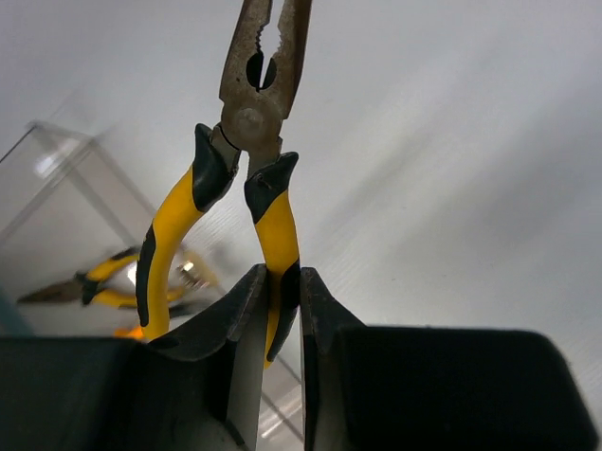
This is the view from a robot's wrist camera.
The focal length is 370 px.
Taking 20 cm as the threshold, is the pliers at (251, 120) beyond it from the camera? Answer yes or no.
no
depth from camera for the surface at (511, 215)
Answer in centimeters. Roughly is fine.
31 cm
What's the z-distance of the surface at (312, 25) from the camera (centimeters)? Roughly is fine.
31 cm
